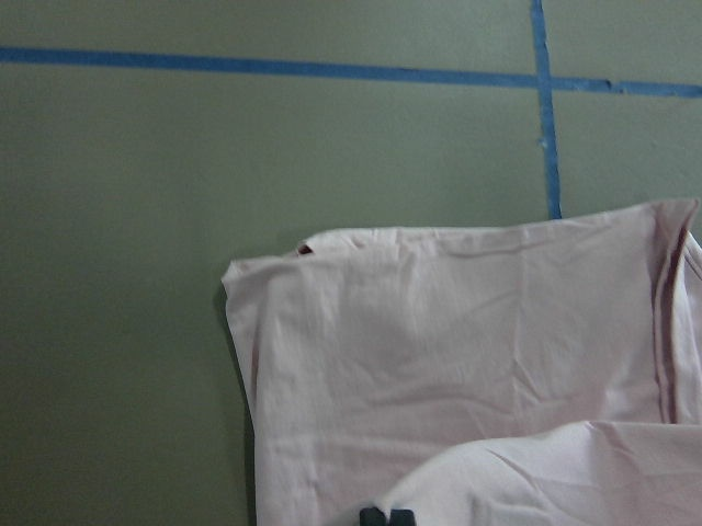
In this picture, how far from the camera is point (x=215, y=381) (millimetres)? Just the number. 297
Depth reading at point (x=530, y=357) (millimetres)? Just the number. 321
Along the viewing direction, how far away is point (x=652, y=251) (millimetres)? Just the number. 344
